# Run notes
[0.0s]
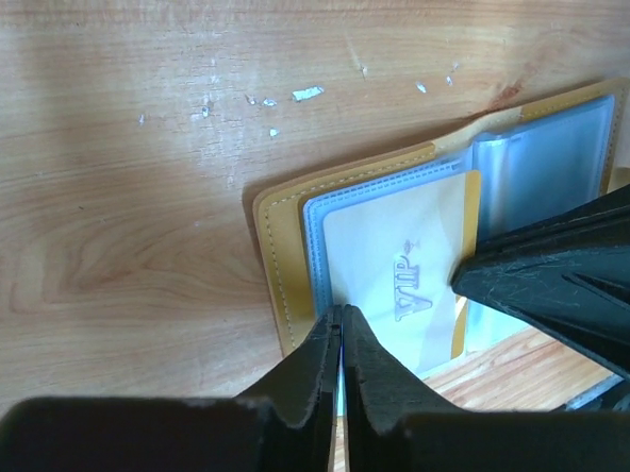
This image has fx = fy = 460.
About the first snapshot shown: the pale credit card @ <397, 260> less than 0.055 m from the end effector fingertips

yes

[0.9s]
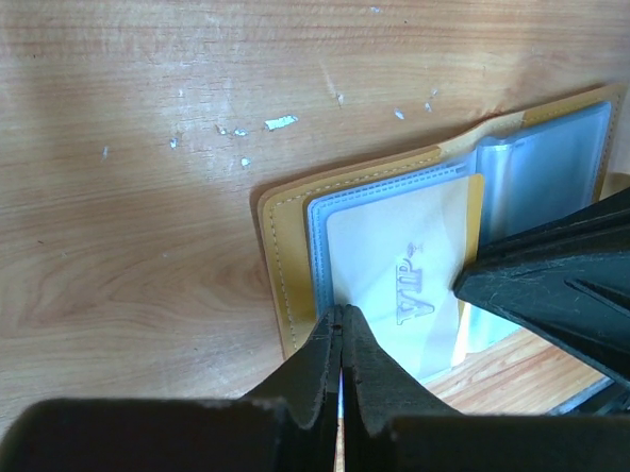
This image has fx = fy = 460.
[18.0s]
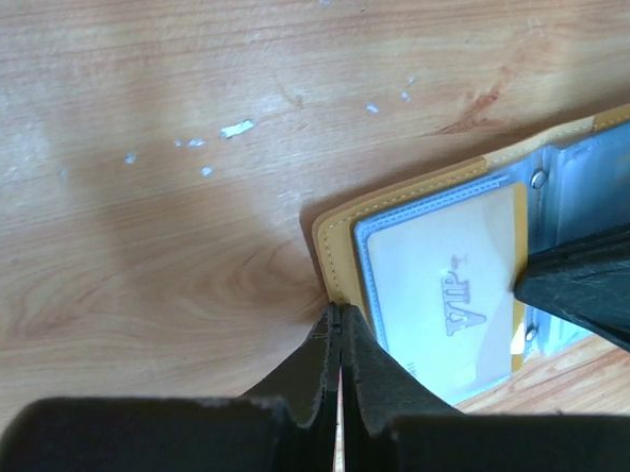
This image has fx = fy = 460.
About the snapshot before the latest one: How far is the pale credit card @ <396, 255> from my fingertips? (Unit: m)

0.026

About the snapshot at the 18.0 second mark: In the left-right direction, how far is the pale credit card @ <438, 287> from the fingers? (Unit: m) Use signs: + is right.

0.033

